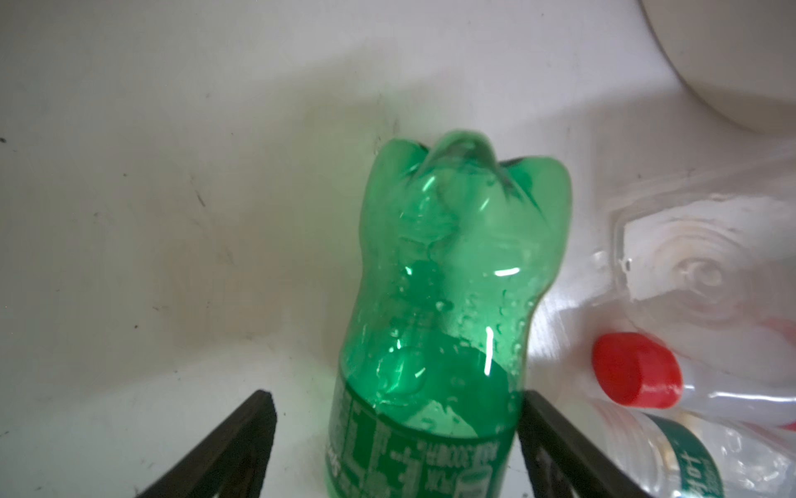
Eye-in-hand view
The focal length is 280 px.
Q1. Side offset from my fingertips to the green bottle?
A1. right by 0.8 cm

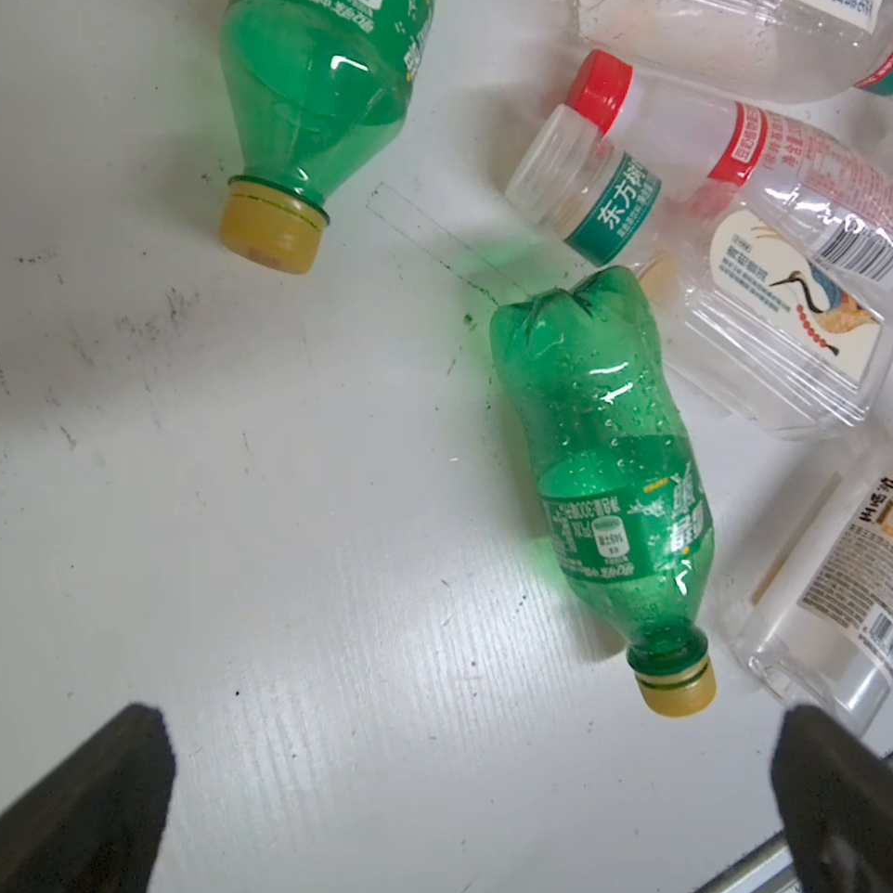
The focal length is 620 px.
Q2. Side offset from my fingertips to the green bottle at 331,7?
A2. left by 3.8 cm

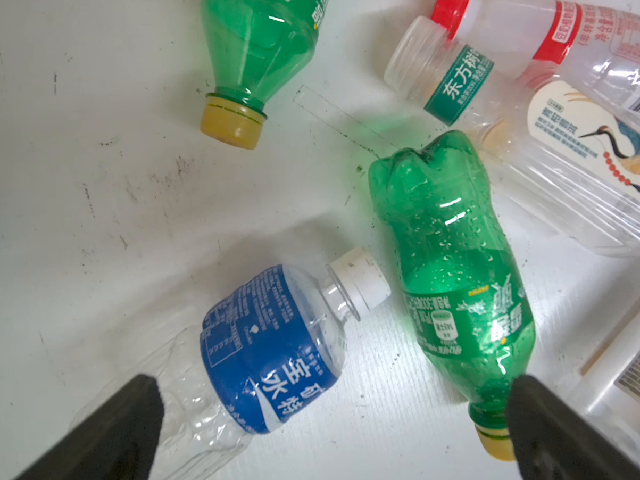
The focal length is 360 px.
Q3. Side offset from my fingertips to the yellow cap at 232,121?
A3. left by 4.9 cm

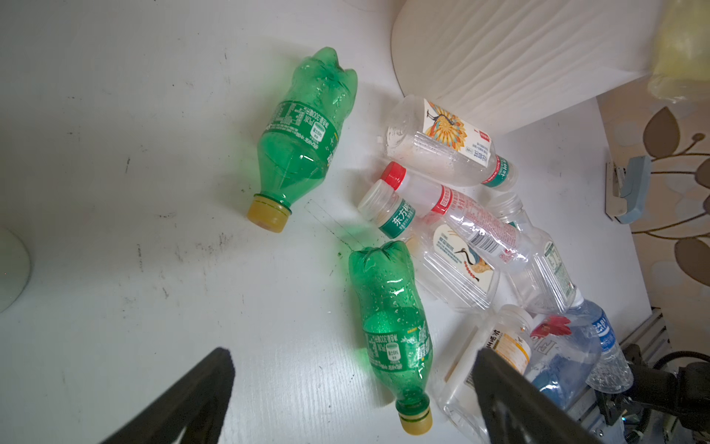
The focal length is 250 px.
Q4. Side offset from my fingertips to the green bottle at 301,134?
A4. left by 3.8 cm

